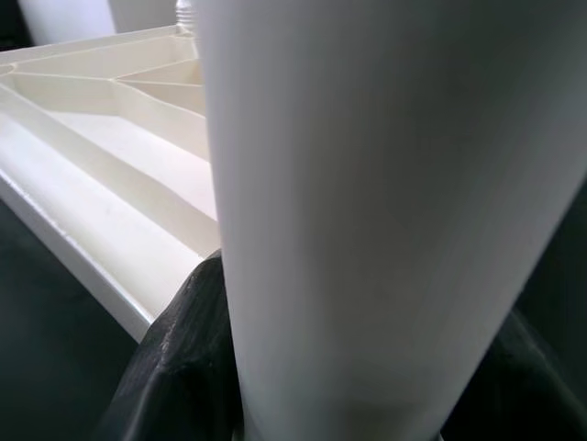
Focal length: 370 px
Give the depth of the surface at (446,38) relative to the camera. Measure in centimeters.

about 4.0 cm

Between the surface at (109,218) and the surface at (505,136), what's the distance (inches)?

about 7.3 in

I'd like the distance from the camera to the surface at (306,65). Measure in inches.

about 1.7 in

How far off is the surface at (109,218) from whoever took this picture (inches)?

about 7.4 in

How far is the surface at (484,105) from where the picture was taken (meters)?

about 0.043 m

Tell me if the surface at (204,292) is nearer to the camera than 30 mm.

no

